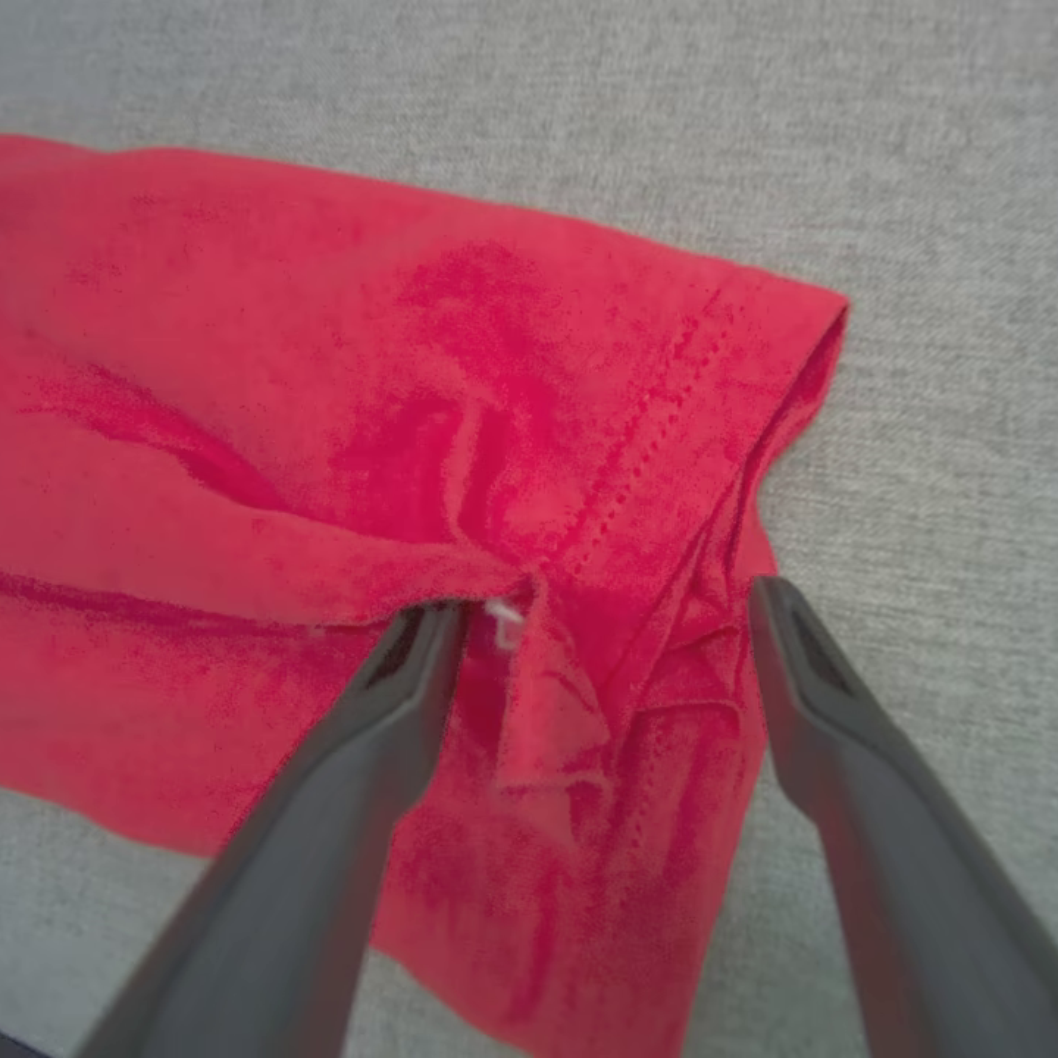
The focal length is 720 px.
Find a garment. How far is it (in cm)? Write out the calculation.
Pixel: (106, 413)
Edges: (125, 834), (254, 160)
Span in the image = √((254 - 125)² + (834 - 160)²) = 686 px
Real span ≈ 12.8 cm
Distance from the camera = focal length × real span / span in the image = 720 × 12.8 / 686 = 13.4 cm
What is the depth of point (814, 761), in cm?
8.0
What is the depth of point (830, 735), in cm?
7.7
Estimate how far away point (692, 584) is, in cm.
11.0
